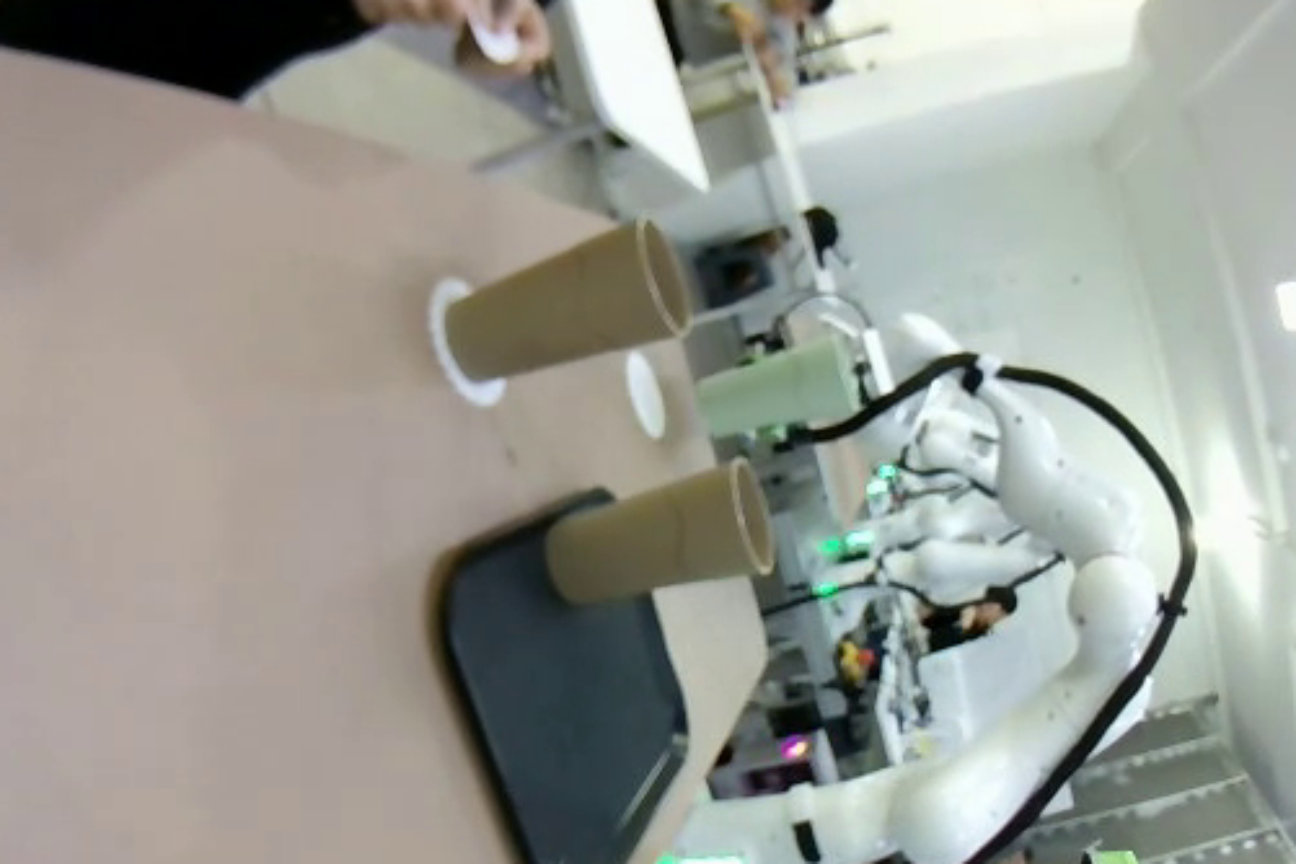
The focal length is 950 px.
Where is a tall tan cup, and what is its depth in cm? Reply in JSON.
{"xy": [614, 293], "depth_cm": 59.0}
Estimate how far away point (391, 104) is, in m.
2.218
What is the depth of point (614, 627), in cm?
79.7
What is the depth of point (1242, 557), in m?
4.234
